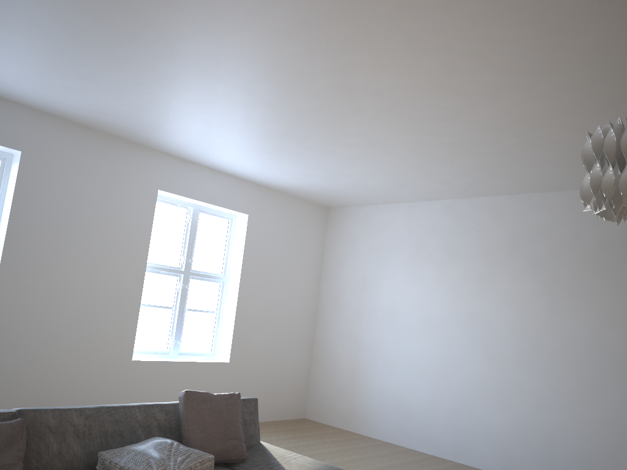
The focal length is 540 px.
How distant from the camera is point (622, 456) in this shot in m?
4.59

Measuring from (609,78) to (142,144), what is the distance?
4062mm

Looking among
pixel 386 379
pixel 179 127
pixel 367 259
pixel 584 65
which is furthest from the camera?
pixel 367 259

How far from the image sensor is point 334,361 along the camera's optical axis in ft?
22.6

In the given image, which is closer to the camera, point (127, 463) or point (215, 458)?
point (127, 463)

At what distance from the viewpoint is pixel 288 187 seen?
646 centimetres

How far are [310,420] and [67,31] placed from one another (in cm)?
530

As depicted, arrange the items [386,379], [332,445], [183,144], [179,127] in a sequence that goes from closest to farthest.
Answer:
[179,127] < [183,144] < [332,445] < [386,379]

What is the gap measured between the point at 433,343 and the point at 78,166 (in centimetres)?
403

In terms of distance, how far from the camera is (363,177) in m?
5.63

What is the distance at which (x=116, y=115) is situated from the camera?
4.58 m

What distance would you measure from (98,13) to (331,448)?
4.43m

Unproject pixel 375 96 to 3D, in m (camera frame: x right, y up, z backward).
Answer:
(0.41, 0.98, -3.61)

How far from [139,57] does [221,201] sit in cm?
277

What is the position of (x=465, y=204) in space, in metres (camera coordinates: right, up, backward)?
(1.68, 0.44, -6.01)

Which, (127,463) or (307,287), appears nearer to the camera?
(127,463)

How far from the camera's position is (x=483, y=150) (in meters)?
4.41

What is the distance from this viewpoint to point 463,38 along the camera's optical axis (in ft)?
9.11

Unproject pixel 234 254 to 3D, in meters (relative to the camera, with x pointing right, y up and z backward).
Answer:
(-0.93, -0.13, -6.41)

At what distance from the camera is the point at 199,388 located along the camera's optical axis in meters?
5.85

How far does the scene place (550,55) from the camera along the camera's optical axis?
2.85 metres

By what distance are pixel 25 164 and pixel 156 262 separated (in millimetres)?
1655

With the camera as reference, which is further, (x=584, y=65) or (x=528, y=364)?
(x=528, y=364)
